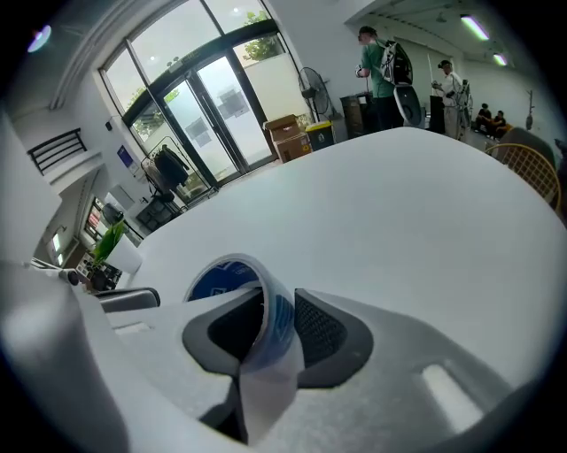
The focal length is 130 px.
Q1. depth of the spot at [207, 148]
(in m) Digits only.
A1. 2.33

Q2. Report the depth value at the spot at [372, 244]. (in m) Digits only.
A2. 0.14

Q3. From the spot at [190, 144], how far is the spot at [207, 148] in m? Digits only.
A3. 0.37

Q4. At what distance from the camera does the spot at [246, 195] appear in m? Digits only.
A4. 0.33

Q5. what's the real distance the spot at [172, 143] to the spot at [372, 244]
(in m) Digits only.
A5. 3.27

